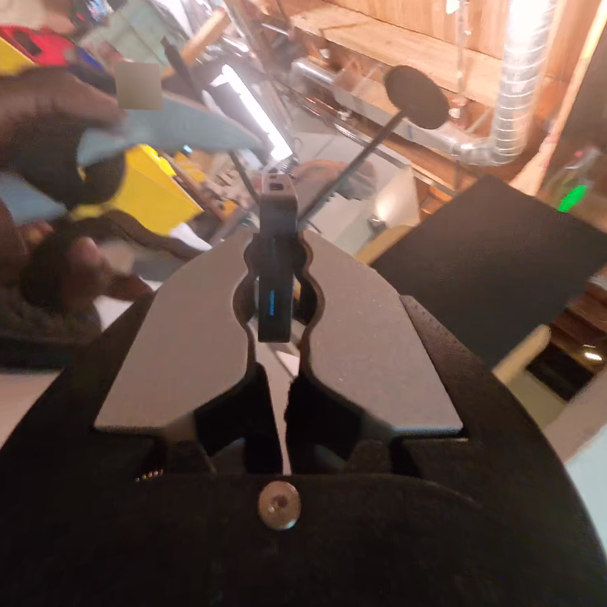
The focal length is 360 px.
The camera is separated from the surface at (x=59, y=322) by 0.234 m.
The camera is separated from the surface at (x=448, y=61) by 3.310 m.
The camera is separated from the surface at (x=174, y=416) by 0.067 m.
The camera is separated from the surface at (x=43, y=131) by 0.126 m.
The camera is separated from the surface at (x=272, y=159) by 0.922 m.
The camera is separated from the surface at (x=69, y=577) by 0.046 m.
